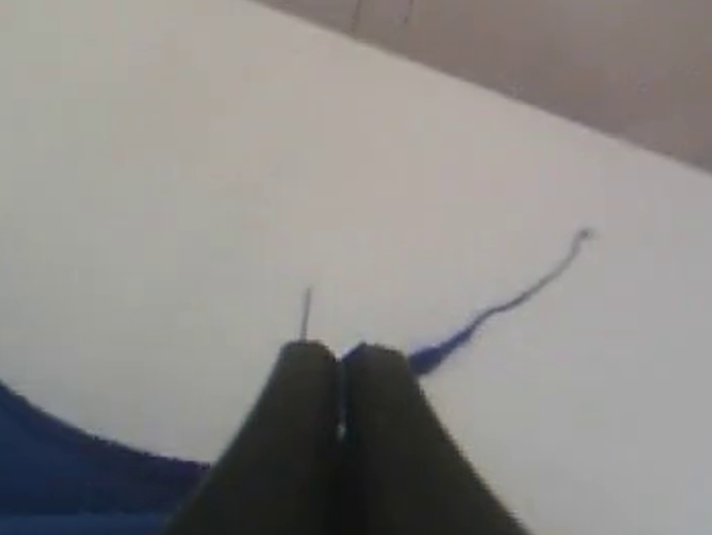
| depth order the point at x=544, y=19 vs the point at x=472, y=455 - farther | The point at x=544, y=19. |
| measured distance the point at x=449, y=480 to the point at x=124, y=99 | 64 centimetres. |
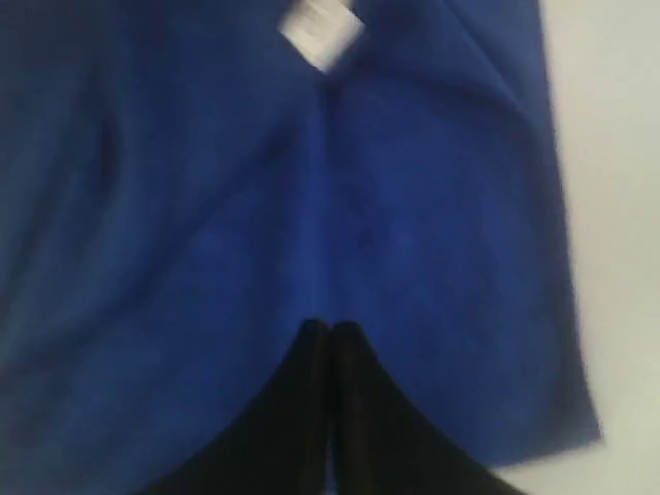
| depth order the point at x=123, y=352 vs the point at x=604, y=425 - farther | The point at x=604, y=425. |
| measured distance the point at x=399, y=411 to the point at x=53, y=339 | 17 centimetres. |
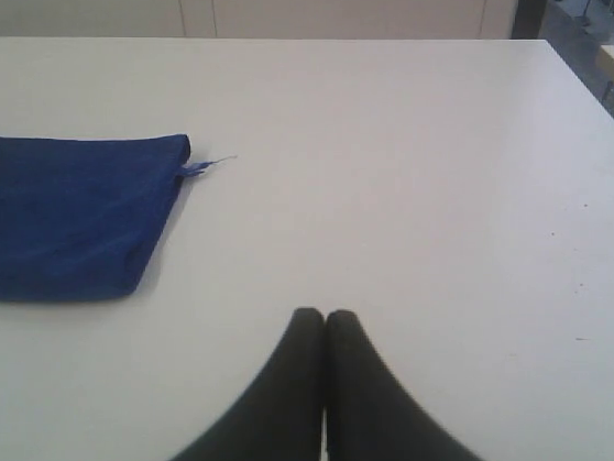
| depth order the point at x=229, y=171 vs the point at x=462, y=309 - farther | The point at x=229, y=171. |
| measured distance the point at x=462, y=309 to the point at x=585, y=423 | 9 centimetres. |
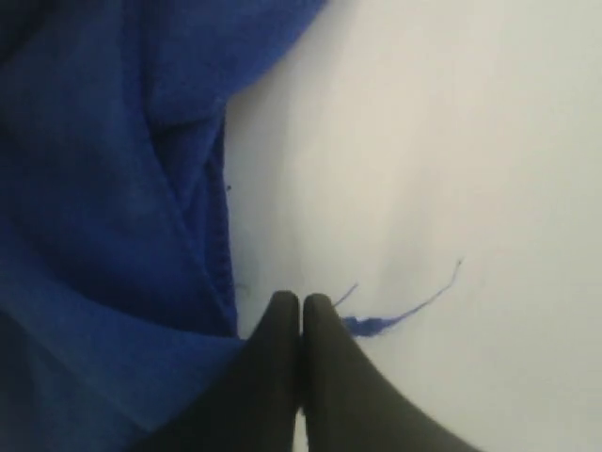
| measured distance the point at x=562, y=392 to the point at x=285, y=299 | 9 centimetres. |
